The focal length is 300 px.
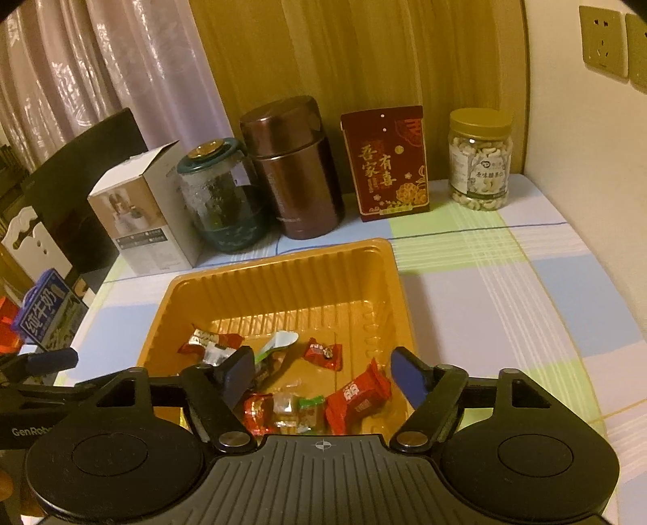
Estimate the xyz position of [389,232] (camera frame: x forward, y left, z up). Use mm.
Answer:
(417, -93, 67)

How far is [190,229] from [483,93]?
52.3cm

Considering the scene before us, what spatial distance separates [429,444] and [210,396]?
0.057m

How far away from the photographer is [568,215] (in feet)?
1.155

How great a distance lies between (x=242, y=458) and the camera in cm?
5.1

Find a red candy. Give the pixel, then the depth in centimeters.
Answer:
(359, 400), 23.4 centimeters

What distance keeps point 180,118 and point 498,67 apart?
1.278 m

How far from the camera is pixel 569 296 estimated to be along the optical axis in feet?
0.891

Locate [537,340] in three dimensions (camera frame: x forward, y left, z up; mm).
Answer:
(252, -220, -62)

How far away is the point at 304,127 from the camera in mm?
348

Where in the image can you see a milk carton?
(45, 311)

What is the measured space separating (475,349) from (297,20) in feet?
1.539

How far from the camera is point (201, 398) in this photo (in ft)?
0.238

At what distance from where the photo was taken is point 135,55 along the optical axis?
890 mm

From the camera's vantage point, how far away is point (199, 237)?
48.2cm

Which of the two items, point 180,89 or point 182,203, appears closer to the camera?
point 182,203

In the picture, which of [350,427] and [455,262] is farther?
[455,262]

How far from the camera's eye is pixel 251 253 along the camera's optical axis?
459mm

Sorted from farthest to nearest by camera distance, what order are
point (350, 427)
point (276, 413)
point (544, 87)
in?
point (544, 87) → point (276, 413) → point (350, 427)
